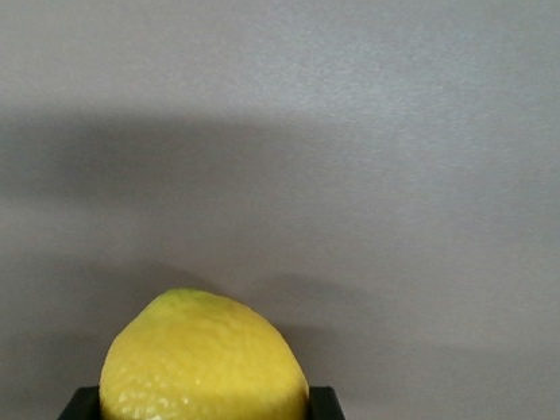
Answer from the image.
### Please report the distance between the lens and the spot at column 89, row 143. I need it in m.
0.169 m

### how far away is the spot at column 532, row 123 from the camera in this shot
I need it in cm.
17.6 cm

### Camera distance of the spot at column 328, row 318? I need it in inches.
7.1 in

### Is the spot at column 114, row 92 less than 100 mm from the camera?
No

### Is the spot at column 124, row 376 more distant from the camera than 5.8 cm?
Yes

